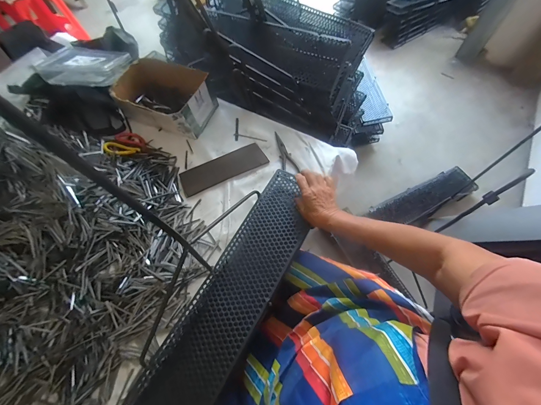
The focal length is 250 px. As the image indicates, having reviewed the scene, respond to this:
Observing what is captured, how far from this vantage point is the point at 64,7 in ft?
5.957

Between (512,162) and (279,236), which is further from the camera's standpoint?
(512,162)

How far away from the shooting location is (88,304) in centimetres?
58.6

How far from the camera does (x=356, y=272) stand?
0.602 metres

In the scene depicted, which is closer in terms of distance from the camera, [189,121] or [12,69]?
[189,121]

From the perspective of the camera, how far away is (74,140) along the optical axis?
29.69 inches

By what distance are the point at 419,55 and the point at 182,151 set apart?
1897 millimetres

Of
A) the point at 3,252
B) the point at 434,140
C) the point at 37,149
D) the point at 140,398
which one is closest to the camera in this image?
the point at 140,398

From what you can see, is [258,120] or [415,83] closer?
[258,120]

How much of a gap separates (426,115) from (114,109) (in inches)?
68.12

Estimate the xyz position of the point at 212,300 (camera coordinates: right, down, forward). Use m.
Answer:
(-0.120, 0.205, 0.528)

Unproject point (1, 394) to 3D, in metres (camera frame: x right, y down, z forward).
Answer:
(-0.555, 0.397, 0.525)

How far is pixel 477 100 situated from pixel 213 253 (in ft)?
6.252

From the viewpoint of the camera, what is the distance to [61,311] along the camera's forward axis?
588mm

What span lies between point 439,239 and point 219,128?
0.683 metres

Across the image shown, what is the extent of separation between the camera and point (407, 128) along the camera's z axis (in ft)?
5.271

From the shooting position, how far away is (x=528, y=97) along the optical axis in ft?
5.206

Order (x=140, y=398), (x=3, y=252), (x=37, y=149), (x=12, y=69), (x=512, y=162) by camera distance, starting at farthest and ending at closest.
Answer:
1. (x=512, y=162)
2. (x=12, y=69)
3. (x=37, y=149)
4. (x=3, y=252)
5. (x=140, y=398)

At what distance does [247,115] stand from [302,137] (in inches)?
7.95

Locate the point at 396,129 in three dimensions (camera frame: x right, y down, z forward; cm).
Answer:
(80.4, -46.1, 160.1)

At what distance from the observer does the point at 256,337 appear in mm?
618

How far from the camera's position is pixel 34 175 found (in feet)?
2.129

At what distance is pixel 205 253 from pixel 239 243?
115mm
